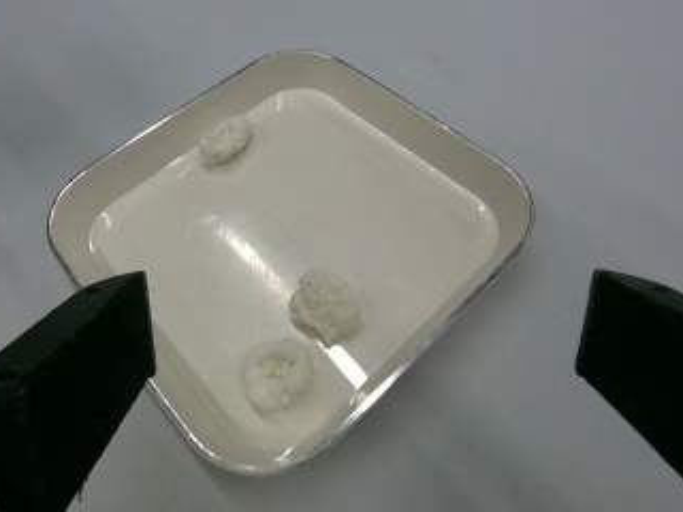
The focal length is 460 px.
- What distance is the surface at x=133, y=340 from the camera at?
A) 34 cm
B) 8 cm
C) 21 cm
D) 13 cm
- B
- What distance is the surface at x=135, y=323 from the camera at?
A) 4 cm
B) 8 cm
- B
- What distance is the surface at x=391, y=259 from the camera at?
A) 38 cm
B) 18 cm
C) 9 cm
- B
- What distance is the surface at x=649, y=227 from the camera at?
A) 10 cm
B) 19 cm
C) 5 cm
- B
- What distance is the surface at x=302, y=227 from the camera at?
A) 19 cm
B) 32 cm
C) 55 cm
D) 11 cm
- A
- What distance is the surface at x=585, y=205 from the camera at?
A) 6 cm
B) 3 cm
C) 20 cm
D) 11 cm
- C
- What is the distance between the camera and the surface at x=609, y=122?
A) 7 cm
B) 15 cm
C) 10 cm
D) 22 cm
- D
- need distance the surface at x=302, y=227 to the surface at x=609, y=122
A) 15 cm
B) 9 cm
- A
